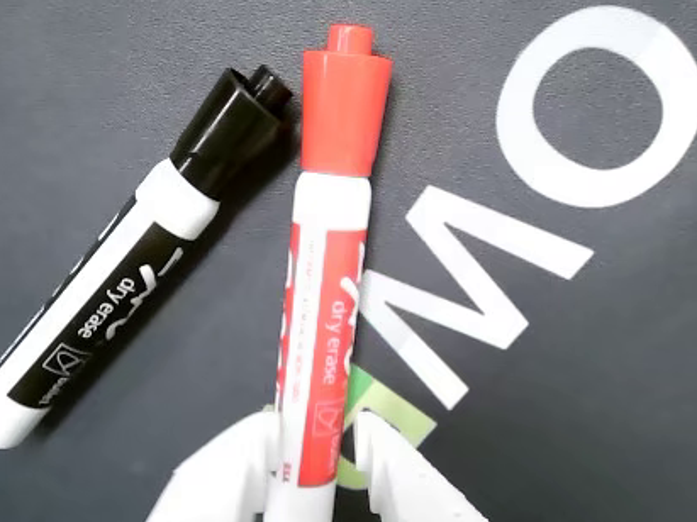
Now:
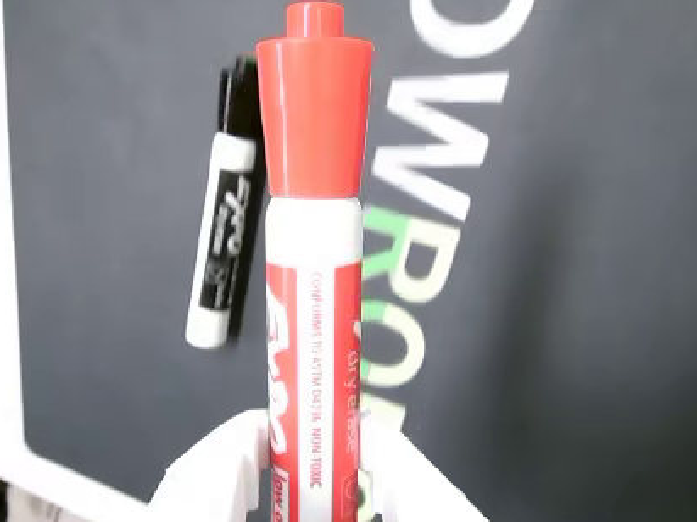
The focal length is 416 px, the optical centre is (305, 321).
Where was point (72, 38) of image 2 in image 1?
out of view
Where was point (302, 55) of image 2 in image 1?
moved
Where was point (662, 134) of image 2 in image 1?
out of view
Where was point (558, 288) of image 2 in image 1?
out of view
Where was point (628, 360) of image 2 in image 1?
out of view
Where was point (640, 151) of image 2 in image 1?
out of view
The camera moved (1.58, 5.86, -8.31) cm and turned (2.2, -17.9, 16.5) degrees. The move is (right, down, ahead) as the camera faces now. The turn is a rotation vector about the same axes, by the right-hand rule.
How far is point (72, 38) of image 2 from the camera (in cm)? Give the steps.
Match in image 1: out of view, so can't triangulate
Depth by eye: about 22.5 cm
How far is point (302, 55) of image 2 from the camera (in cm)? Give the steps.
Match in image 1: it moved, so can't triangulate
Depth by eye: about 8.2 cm
